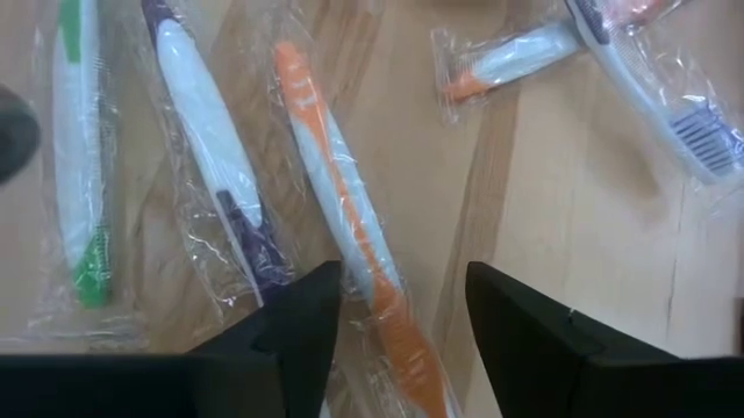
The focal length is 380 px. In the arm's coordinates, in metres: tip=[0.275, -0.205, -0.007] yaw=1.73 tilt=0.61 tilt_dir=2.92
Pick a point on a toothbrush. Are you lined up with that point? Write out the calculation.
Toothbrush: pixel (347, 208)
Going straight down, the gripper lands at: (405, 278)
Gap right in the picture ≈ -0.018 m
Gap up in the picture ≈ 0.019 m
Picture right, in the arm's axes = (cos(yaw), sin(yaw)) = (cos(1.73), sin(1.73)) = (-0.159, 0.987)
Picture up, in the arm's axes = (-sin(yaw), cos(yaw)) = (-0.987, -0.159)
Move = gap right · picture right + gap up · picture up = -0.018 · (-0.159, 0.987) + 0.019 · (-0.987, -0.159) = (-0.016, -0.021) m
New position = tip + move = (0.275, -0.205) + (-0.016, -0.021) = (0.259, -0.226) m
Length of the move = √((-0.016)² + (-0.021)²) = 0.026 m
Lined up (within 0.02 m)? 0.026 ≥ 0.02, so no
